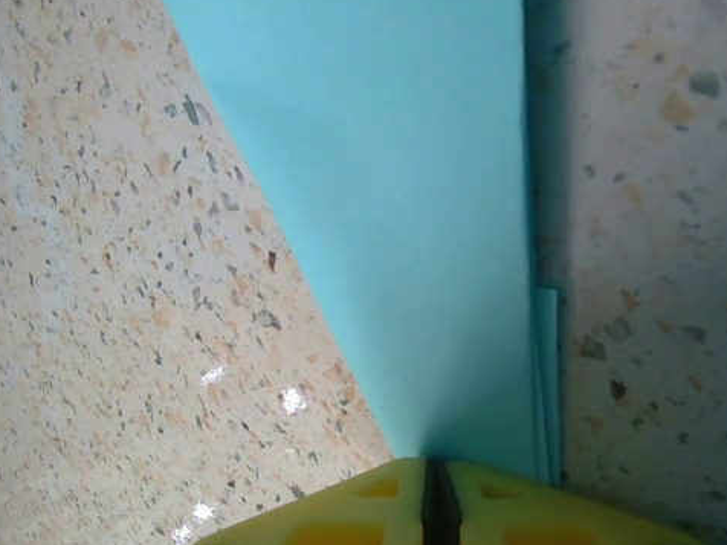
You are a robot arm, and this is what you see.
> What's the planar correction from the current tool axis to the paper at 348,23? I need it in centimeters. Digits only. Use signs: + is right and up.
-1.2, 6.7
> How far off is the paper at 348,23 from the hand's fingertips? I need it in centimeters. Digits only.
6.8
